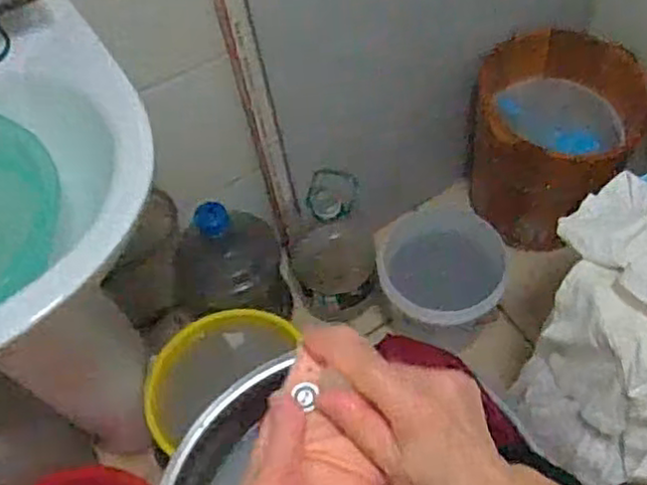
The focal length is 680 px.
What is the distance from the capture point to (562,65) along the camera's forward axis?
149.5cm

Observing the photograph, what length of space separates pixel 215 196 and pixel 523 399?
0.709 m

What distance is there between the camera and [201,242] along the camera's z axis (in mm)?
1362

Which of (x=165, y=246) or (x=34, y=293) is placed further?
(x=165, y=246)

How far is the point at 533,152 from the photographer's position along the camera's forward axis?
142.2 cm

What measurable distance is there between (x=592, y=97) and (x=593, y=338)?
30.55 inches

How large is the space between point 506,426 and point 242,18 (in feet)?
2.427

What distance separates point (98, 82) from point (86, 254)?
250 mm

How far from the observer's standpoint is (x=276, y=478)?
1.252 ft

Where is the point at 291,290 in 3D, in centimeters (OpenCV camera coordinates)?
(-6.4, 10.4, 149.3)

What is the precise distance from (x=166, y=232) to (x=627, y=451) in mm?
898

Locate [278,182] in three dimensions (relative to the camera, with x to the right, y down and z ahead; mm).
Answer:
(-85, -121, 1407)

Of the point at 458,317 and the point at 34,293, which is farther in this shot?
the point at 458,317

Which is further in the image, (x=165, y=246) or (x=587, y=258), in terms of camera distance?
(x=165, y=246)

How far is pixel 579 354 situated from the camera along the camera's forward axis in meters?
0.940

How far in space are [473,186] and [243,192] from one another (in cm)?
51.8

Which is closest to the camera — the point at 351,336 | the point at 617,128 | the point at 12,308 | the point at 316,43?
the point at 351,336

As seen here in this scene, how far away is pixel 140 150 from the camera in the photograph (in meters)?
0.825

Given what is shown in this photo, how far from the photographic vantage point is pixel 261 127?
50.36 inches

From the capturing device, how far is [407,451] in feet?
1.268

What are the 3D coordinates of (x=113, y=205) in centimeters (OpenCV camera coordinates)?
(-22.4, -4.0, 78.6)

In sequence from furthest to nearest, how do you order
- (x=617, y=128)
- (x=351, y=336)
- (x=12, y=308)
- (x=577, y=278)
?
(x=617, y=128) → (x=577, y=278) → (x=12, y=308) → (x=351, y=336)

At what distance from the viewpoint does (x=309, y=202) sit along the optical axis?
141.7 centimetres
